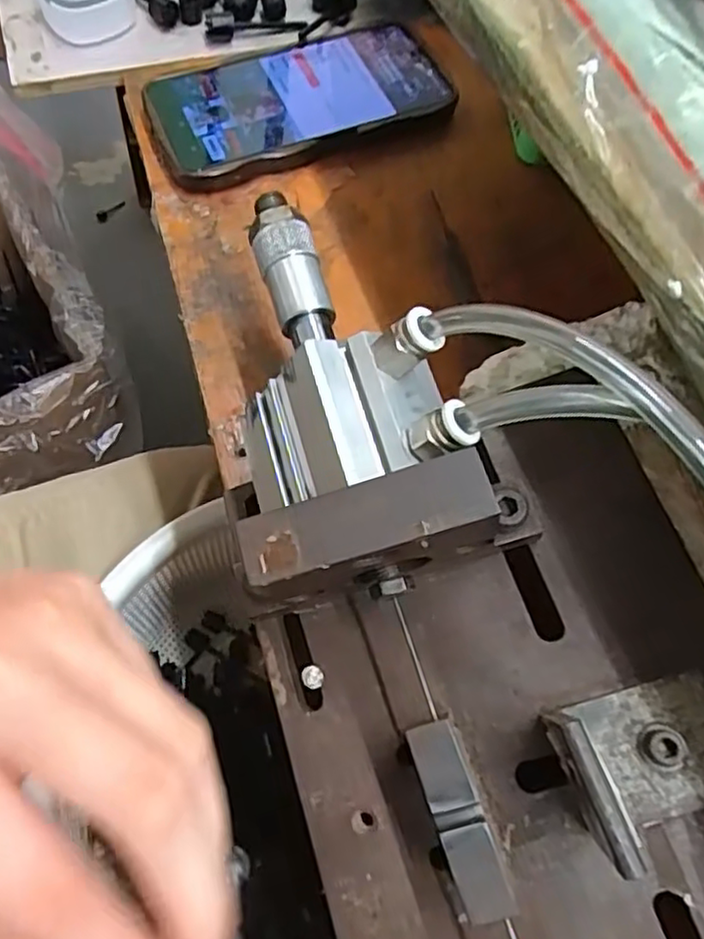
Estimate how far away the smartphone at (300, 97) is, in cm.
37.3
